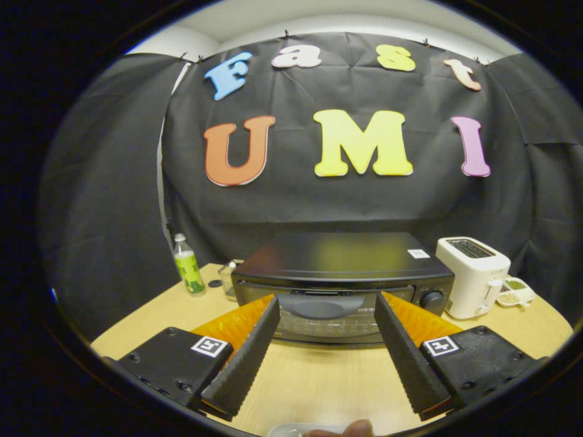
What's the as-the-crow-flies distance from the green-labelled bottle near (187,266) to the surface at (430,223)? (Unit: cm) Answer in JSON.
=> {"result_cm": 78.3}
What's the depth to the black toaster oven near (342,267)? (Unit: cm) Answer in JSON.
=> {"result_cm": 26.2}
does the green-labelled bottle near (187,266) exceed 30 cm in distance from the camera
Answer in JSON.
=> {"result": true}
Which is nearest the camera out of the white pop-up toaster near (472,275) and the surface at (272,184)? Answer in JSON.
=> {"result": "white pop-up toaster near (472,275)"}
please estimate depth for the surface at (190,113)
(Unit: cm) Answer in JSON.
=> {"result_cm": 73.2}
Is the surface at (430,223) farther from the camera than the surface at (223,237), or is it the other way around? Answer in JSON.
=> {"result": "surface at (223,237)"}
